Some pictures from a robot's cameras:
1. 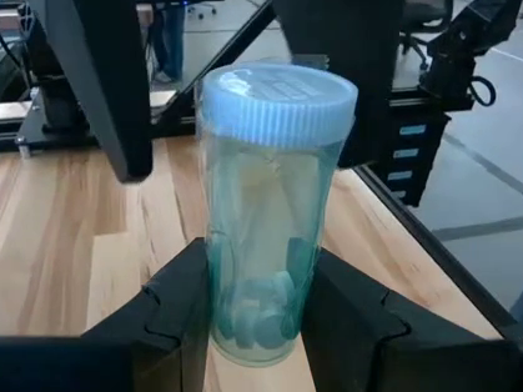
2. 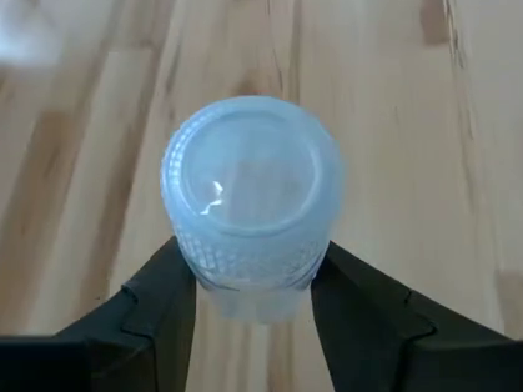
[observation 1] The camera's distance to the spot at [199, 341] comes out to 7.4 centimetres.
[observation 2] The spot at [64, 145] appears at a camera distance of 25.2 centimetres.
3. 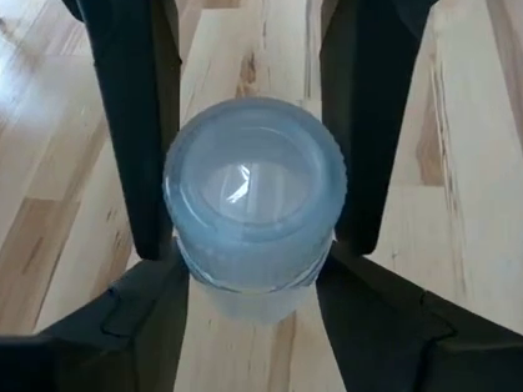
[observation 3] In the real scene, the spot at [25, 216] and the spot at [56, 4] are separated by 23.2 centimetres, point to point.
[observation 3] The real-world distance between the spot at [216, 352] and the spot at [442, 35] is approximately 26.5 centimetres.
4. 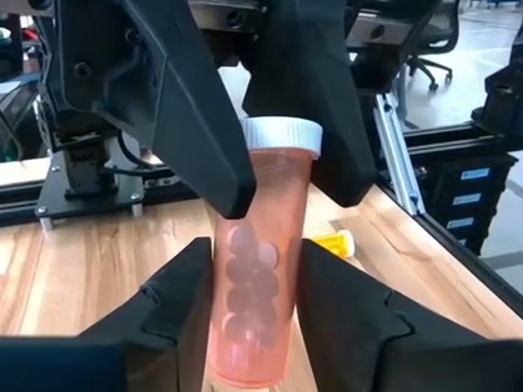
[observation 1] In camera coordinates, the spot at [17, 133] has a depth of 51.0 centimetres.
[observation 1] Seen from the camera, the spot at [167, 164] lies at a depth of 51.2 centimetres.
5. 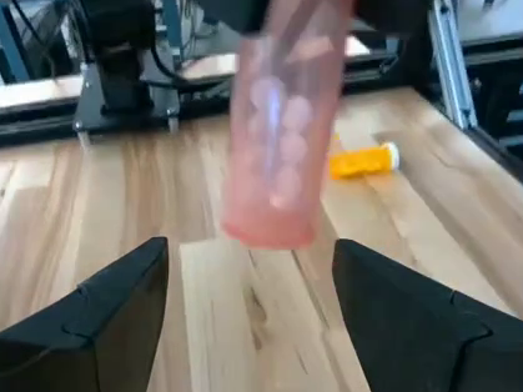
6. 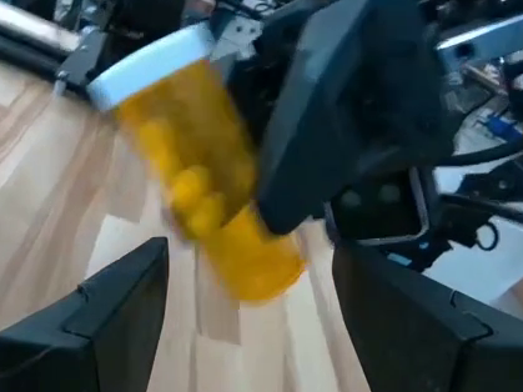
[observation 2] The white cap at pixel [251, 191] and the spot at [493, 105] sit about 18.4 centimetres from each other.
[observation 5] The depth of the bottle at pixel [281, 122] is 8.6 centimetres.
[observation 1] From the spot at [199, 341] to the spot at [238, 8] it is 507.2 centimetres.
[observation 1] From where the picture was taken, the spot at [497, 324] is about 33.3 centimetres away.
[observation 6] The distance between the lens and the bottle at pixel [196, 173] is 8.9 centimetres.
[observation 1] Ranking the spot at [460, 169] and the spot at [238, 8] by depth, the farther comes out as the spot at [238, 8].
